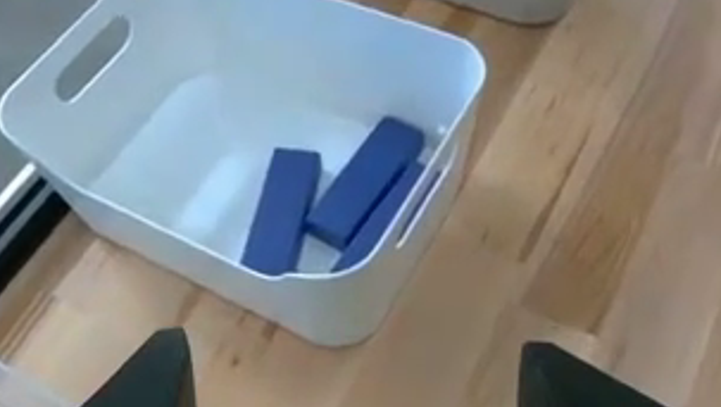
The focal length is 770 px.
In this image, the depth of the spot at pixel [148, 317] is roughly 37.3cm.
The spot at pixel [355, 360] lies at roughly 35.2cm from the camera.
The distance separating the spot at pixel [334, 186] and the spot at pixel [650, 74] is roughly 19.4cm.
